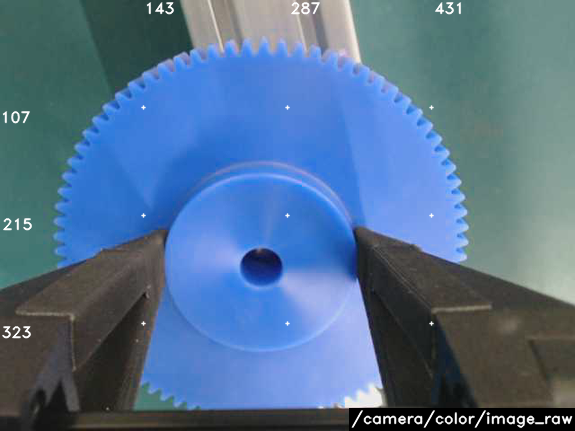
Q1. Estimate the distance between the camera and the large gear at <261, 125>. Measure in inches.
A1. 6.1

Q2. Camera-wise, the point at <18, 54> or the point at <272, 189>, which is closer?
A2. point at <272, 189>

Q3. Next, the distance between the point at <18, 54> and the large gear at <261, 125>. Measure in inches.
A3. 5.0

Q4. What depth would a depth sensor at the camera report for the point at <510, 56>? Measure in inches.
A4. 8.4

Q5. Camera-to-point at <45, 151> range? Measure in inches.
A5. 9.4

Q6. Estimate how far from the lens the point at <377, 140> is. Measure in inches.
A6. 6.2

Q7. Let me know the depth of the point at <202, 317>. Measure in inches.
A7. 6.3

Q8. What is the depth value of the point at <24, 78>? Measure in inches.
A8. 9.0

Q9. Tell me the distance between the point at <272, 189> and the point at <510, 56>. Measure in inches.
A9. 4.9

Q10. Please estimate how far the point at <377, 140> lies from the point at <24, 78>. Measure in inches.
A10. 5.9

